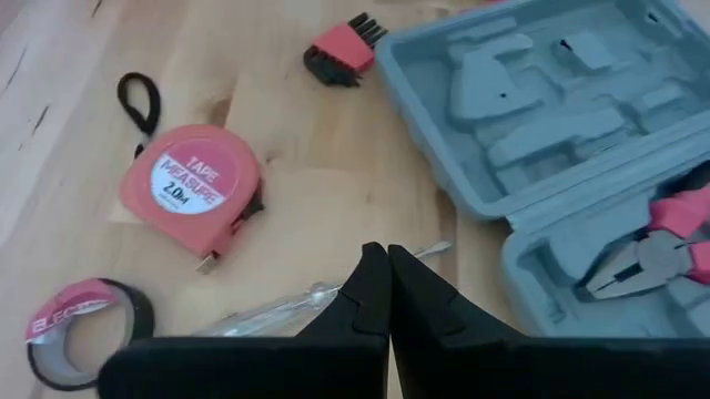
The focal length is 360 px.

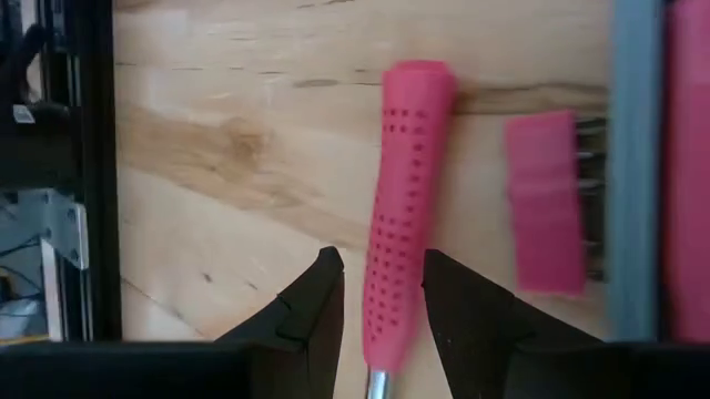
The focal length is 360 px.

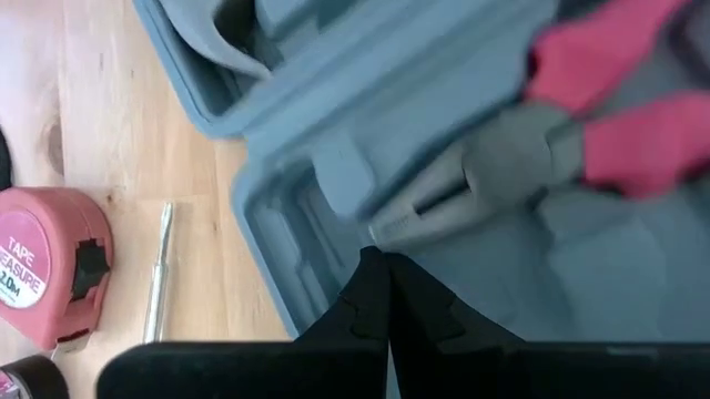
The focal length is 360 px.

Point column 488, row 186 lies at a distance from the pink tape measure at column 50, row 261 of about 163 mm.
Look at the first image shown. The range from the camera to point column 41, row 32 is 222 mm.
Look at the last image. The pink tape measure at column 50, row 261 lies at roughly 139 mm from the camera.
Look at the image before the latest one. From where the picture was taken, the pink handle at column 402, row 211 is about 118 mm away.
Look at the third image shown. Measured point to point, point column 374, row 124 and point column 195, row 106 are 56 mm apart.
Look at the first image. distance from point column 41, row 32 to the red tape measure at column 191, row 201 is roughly 172 mm
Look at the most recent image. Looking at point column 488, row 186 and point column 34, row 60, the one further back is point column 34, row 60.
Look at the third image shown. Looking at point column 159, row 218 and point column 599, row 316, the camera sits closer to point column 599, row 316.
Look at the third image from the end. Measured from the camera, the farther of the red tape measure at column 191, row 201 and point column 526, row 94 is point column 526, row 94.
